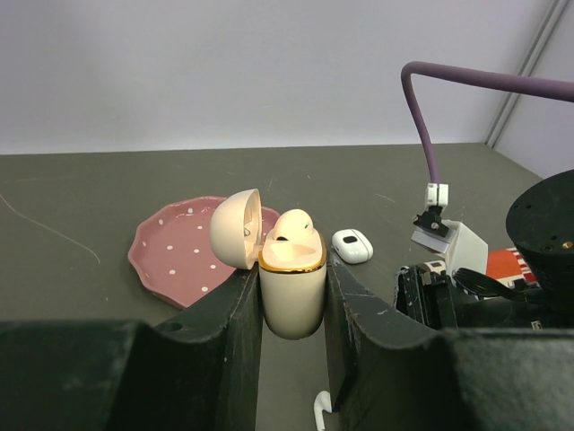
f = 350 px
Prompt: What depth would a depth sensor at the camera report for point (306,32)? Use m.
Response: Looks like 0.627 meters.

Prompt: What depth would a depth sensor at the camera report for point (339,171)? Use m.
Response: Looks like 0.661 meters.

Prompt: What depth would a depth sensor at the camera report for point (317,274)? Use m.
Response: Looks like 0.108 meters.

Prompt: What depth would a depth sensor at the camera report for point (519,126)? Use m.
Response: Looks like 0.877 meters.

